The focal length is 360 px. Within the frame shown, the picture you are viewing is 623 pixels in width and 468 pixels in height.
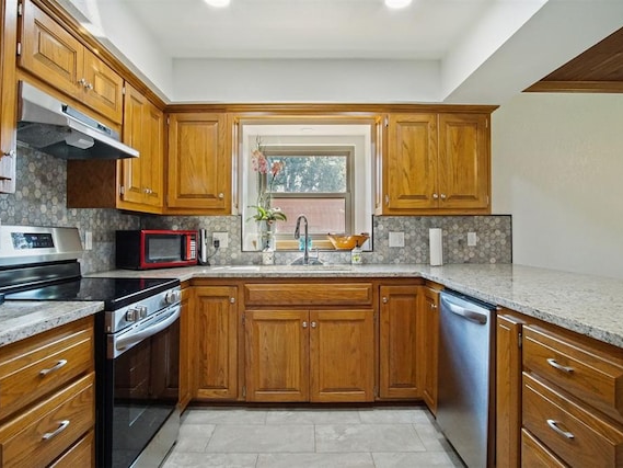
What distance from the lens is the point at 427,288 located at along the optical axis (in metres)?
2.29

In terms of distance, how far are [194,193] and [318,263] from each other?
42.5 inches

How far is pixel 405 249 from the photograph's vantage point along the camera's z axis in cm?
294

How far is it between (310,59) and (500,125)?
5.20 feet

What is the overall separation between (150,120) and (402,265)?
82.9 inches

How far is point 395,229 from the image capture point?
295 centimetres

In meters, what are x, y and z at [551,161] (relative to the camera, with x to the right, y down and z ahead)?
(1.90, -0.57, 2.92)

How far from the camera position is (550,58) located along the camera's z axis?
1963 mm

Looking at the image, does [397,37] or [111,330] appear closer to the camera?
[111,330]

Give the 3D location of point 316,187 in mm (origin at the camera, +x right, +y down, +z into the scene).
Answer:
(46, -412, 3248)

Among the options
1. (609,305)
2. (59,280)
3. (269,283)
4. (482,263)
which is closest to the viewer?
(609,305)

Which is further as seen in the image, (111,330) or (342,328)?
(342,328)

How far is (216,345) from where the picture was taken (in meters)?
2.32

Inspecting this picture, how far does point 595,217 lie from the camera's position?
9.54 ft

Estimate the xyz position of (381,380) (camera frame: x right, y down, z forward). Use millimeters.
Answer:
(449, 946, 2341)

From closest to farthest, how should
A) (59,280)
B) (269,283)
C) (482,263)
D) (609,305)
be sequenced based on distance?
1. (609,305)
2. (59,280)
3. (269,283)
4. (482,263)

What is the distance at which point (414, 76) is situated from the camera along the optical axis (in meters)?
2.63

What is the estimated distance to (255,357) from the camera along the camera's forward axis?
231 cm

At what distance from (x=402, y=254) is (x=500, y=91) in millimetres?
1330

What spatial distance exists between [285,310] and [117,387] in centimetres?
112

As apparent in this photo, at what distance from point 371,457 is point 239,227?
1827 mm

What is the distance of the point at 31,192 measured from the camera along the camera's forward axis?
176 cm

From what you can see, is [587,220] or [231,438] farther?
[587,220]
